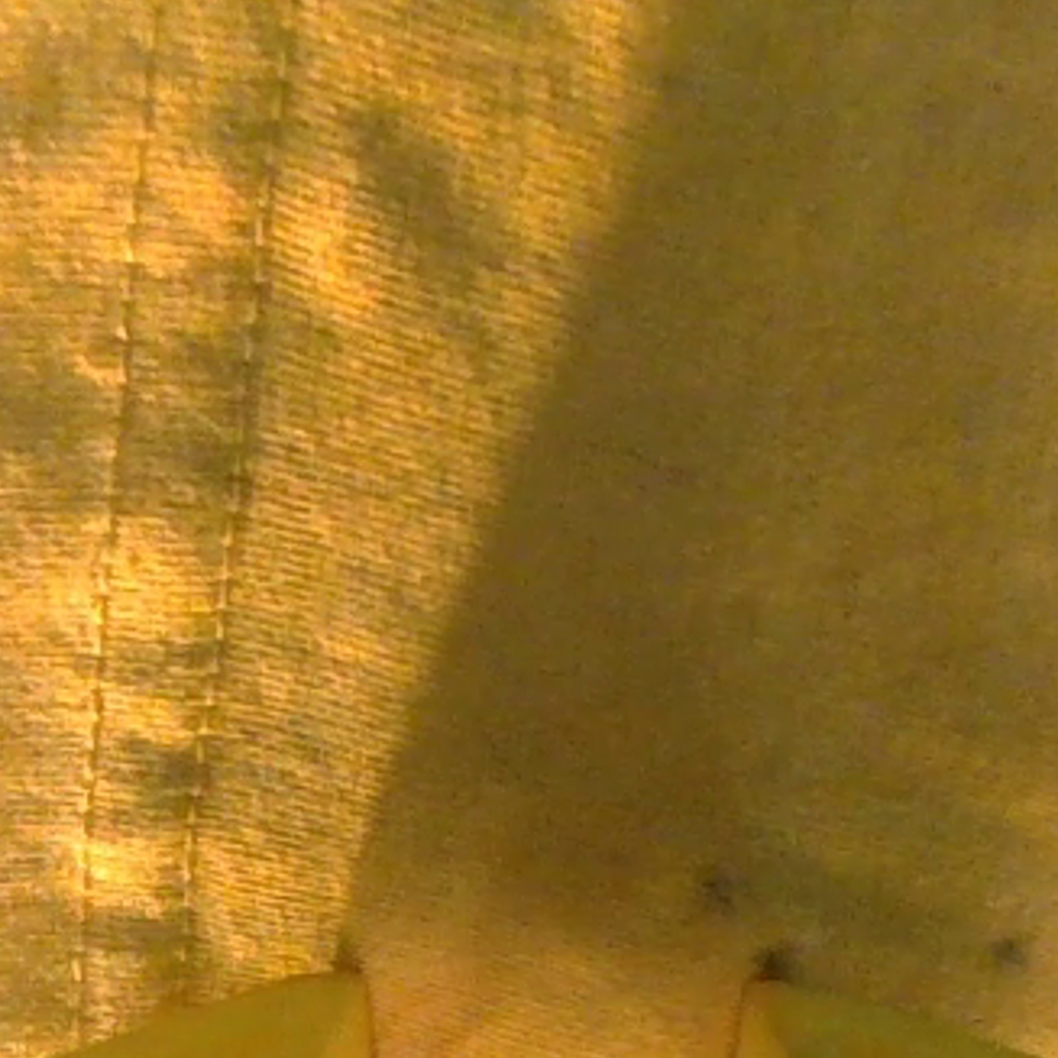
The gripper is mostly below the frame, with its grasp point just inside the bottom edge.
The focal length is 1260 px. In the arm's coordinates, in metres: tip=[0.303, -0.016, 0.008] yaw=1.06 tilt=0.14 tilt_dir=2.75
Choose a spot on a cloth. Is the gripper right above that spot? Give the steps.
Cloth: pixel (681, 393)
Spot straight below the gripper: (551, 1031)
Offset right in the image ≈ 0.008 m
Offset up in the image ≈ 0.048 m
Image right, in the arm's axes = (cos(yaw), sin(yaw)) = (cos(1.06), sin(1.06)) = (0.489, 0.872)
Image up, in the arm's axes = (-sin(yaw), cos(yaw)) = (-0.872, 0.489)
Move = offset right × image right + offset up × image up = 0.008 × (0.489, 0.872) + 0.048 × (-0.872, 0.489) = (-0.038, 0.030) m
Goal = tip + move = (0.303, -0.016) + (-0.038, 0.030) = (0.265, 0.014) m
Length of the move = √((-0.038)² + 0.030²) = 0.048 m
Lined up (within 0.02 m)? 0.048 ≥ 0.02, so no
